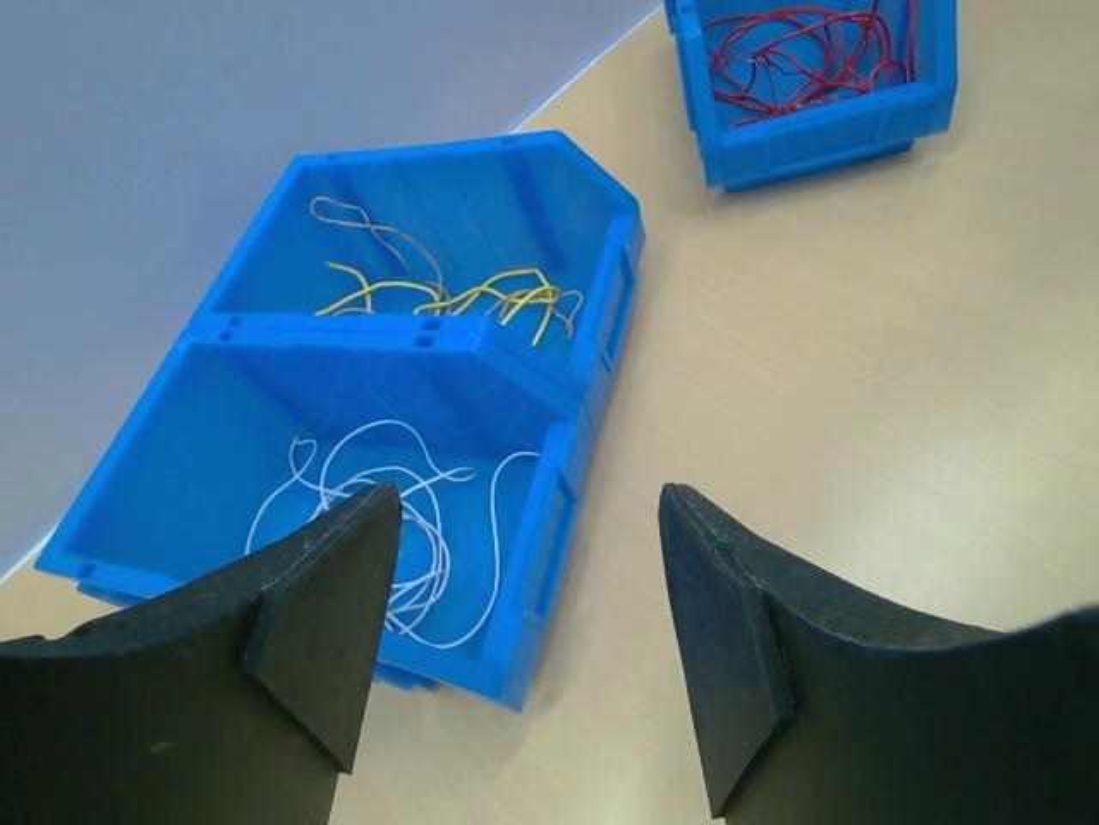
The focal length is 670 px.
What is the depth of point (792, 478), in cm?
35.6
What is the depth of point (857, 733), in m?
0.06
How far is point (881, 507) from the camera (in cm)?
33.4
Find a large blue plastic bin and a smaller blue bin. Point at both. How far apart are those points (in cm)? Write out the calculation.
Large blue plastic bin: at (876, 124), depth ≈ 41.4 cm
Smaller blue bin: at (517, 201), depth ≈ 43.2 cm
Offset in the image plane ≈ 22.8 cm
Depth offset = 43.2 − 41.4 = 1.8 cm
Straight-line distance = √(offset in the image plane² + depth offset²) = √(22.8² + 1.8²) = 22.9 cm
